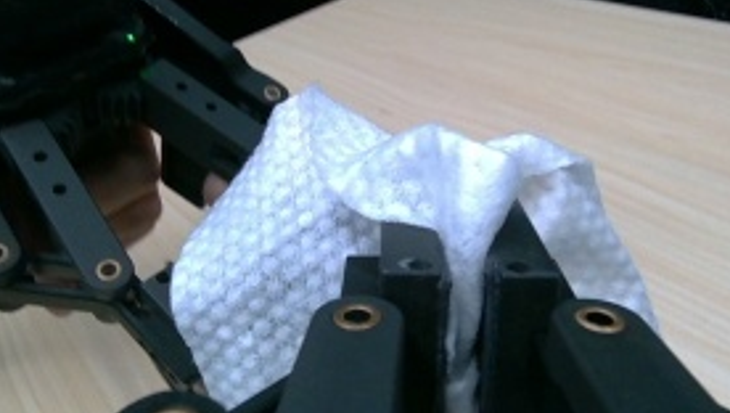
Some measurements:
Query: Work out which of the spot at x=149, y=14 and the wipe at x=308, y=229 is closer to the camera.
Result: The wipe at x=308, y=229.
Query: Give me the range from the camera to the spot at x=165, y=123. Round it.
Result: Approximately 6in.
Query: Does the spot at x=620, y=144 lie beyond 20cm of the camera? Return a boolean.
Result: True
